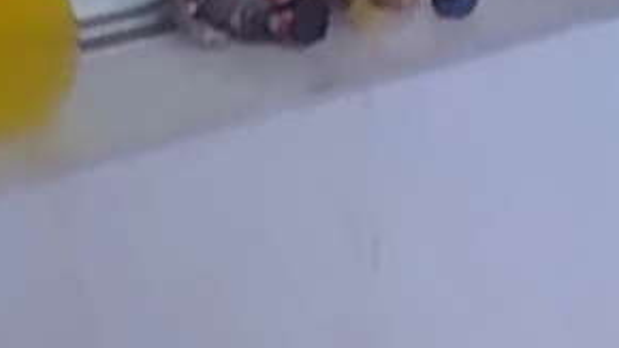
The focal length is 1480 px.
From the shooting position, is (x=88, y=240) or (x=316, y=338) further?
(x=316, y=338)

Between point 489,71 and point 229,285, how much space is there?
0.827 ft

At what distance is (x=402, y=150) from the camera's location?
996 mm

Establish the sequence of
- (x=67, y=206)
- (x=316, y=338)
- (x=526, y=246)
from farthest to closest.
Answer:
(x=526, y=246)
(x=316, y=338)
(x=67, y=206)

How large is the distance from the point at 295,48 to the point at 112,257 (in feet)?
0.605

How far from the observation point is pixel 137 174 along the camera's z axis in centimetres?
84.2

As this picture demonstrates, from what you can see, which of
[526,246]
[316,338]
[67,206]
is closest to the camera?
[67,206]

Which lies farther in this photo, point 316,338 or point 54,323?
point 316,338

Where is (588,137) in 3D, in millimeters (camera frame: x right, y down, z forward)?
(207, -27, 1089)

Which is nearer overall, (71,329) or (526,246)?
(71,329)

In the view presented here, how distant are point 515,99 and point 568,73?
2.04 inches

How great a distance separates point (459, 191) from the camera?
104.4cm

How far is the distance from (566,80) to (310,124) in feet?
0.775

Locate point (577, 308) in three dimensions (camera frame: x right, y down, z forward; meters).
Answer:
(0.203, 0.102, 1.115)

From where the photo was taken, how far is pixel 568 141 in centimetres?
108.2

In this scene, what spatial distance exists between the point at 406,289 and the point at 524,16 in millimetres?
236

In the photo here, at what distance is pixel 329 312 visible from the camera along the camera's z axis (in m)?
0.981

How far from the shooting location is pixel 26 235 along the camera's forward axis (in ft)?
2.663

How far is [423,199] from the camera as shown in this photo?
102.1 centimetres

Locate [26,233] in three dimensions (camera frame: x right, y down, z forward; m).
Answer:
(-0.152, 0.032, 0.810)

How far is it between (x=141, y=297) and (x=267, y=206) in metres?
0.098

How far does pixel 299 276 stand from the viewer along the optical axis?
955mm

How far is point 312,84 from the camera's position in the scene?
3.067 feet
